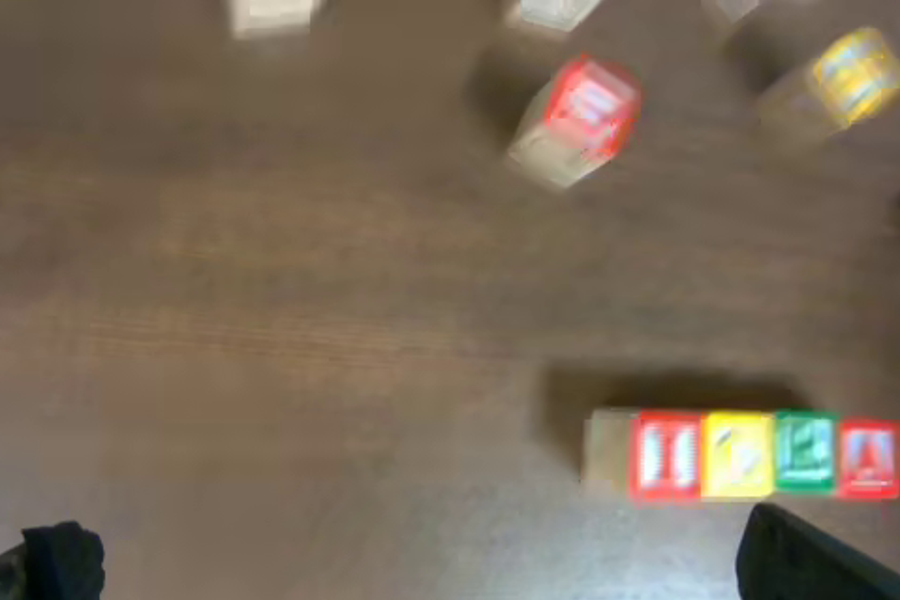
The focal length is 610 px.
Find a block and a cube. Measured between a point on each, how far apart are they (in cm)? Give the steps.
Block: at (806, 452), depth ≈ 23.2 cm
Cube: at (870, 439), depth ≈ 24.0 cm
Offset across the image ≈ 3.2 cm
Depth offset = 24.0 - 23.2 = 0.8 cm
Distance = sqrt(offset across the image^2 + depth offset^2) = sqrt(3.2^2 + 0.8^2) = 3.3 cm
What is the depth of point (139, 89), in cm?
21.7
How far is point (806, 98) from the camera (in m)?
0.26
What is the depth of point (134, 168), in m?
0.21
